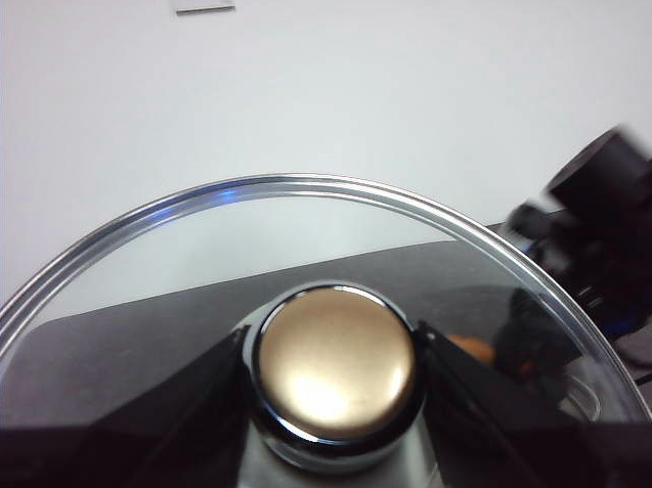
(1) I'd like the distance from the camera to pixel <503, 403>. Roughly is fine.
Solution: approx. 85mm
(2) Give me the range from the camera to the lid located at <336, 218>. Roughly is fine.
Solution: approx. 861mm
(3) I want to know how far pixel <429, 84> is from the camera. Roughly is fine.
Solution: approx. 825mm
(4) What depth does the camera see pixel <400, 393> at? Roughly is fine.
Solution: approx. 102mm
